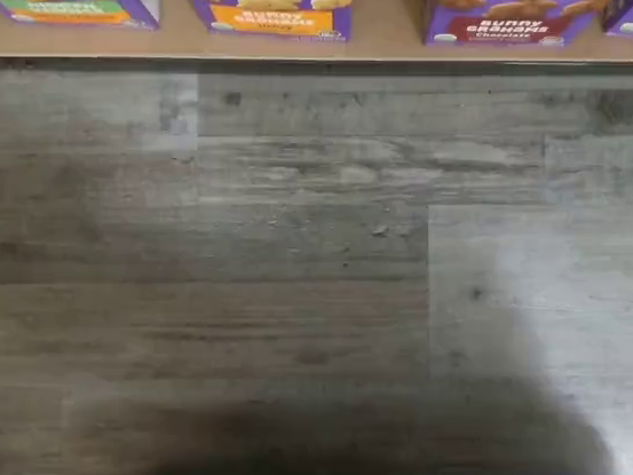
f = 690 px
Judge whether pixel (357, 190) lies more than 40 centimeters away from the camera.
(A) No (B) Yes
B
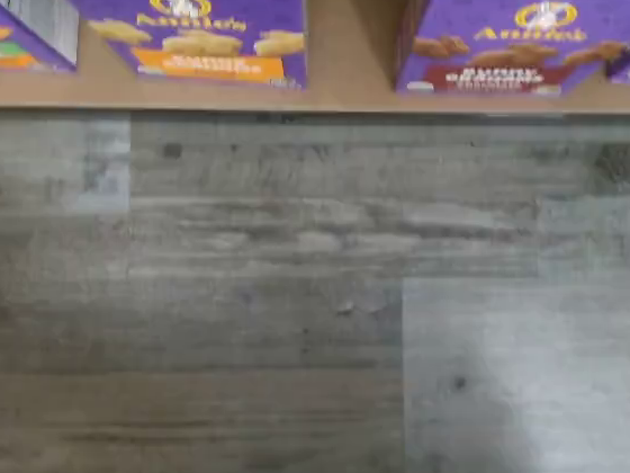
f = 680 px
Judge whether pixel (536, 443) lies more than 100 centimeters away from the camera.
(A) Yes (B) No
B
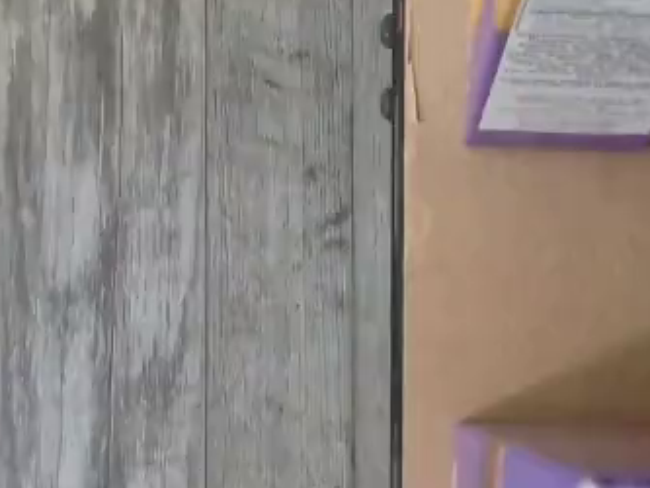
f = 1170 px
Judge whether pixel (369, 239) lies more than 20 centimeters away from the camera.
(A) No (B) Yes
B
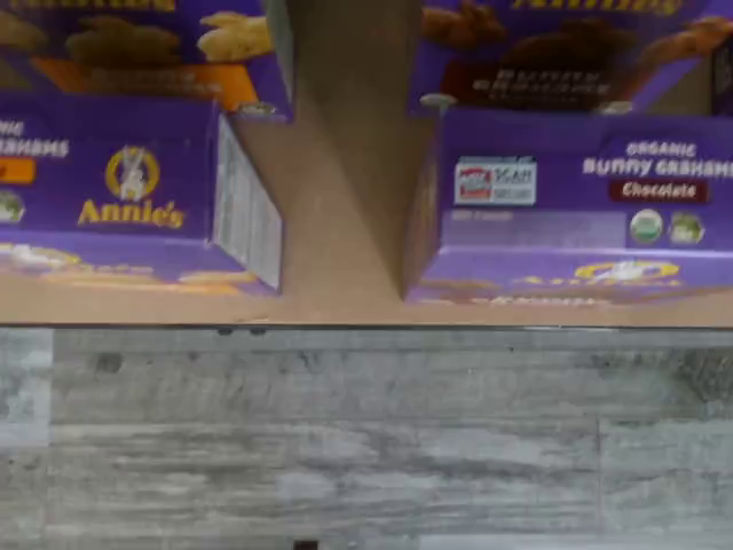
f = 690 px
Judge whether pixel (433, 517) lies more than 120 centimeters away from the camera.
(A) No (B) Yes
A
